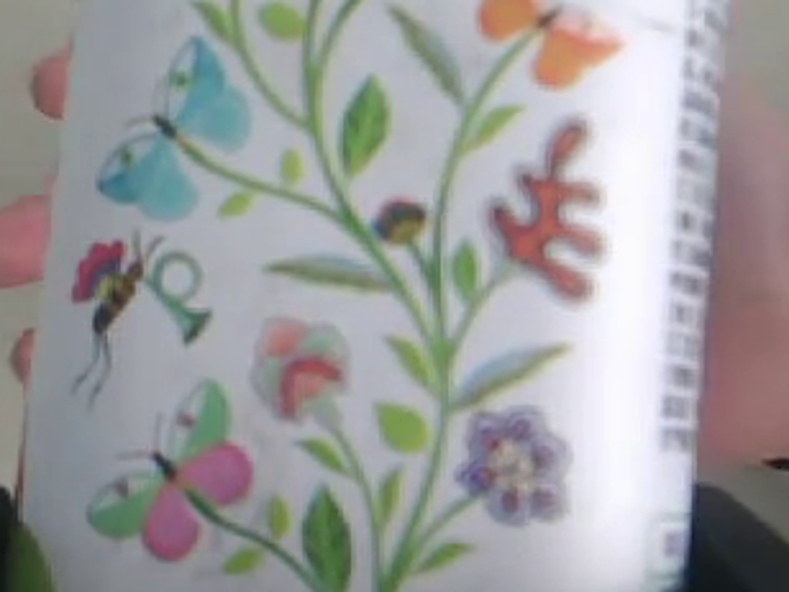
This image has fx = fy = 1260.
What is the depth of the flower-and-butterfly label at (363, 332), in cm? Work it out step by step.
True size ≈ 4.9 cm
Opposite edges: (45, 308), (684, 357)
Apparent size = sqrt((684 - 45)^2 + (357 - 308)^2) = 641 px
Depth = focal length * true size / apparent size = 1260 * 4.9 / 641 = 9.6 cm
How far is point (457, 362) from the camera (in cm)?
8.9
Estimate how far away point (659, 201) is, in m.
0.095
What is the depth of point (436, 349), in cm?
8.9
